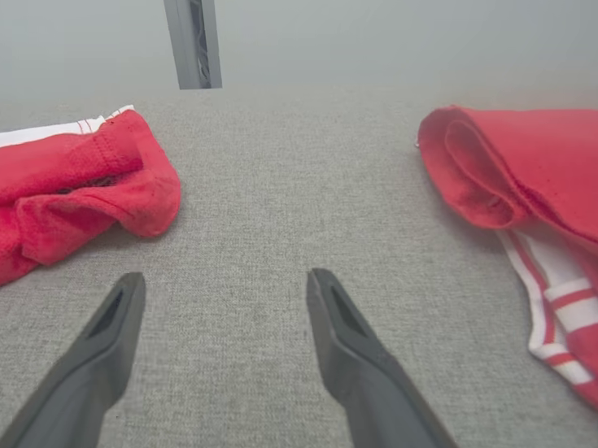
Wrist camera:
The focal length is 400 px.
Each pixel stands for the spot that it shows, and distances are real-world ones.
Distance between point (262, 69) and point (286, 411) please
roughly 60.3 cm
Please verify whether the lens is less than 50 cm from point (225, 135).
yep
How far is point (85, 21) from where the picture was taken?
roughly 57.6 cm
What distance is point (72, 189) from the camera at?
roughly 18.4 cm
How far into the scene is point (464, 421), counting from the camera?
roughly 13.5 cm
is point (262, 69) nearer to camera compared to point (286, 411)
nope
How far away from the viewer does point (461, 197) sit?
roughly 20.1 cm
